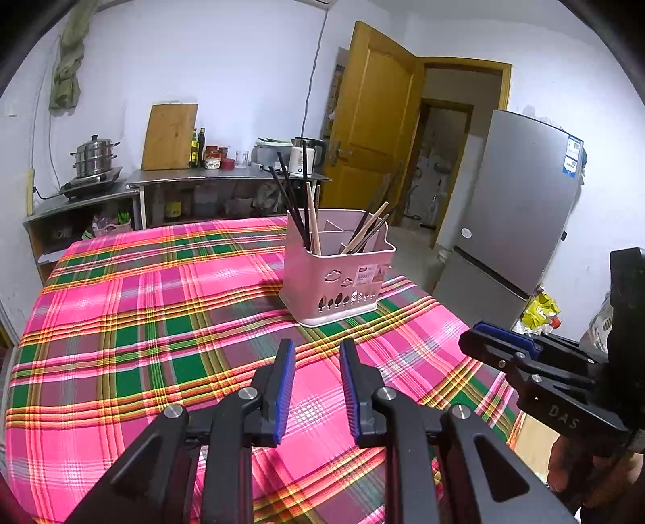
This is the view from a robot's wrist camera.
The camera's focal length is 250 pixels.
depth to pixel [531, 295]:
81 cm
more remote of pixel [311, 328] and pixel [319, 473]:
Pixel [311, 328]
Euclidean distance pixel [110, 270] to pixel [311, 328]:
40 cm
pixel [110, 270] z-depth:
35 cm
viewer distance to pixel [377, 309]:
41 cm
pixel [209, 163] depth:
129 cm
